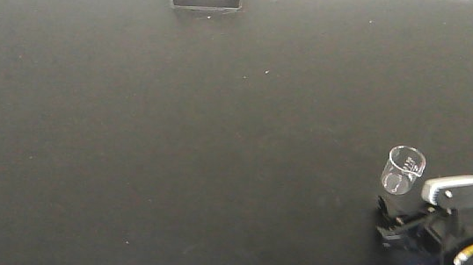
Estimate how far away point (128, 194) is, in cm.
62.7
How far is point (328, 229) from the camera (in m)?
0.60
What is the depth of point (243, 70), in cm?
82.0
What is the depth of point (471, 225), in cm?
48.6
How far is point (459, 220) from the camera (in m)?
0.48
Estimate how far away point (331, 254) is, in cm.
57.2
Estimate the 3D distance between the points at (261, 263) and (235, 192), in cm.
12.1
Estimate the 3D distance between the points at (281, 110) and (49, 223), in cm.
40.9
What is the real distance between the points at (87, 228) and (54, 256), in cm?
5.5
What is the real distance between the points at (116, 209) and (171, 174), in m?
0.10
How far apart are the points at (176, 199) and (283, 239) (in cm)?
16.6
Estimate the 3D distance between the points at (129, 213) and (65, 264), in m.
0.10
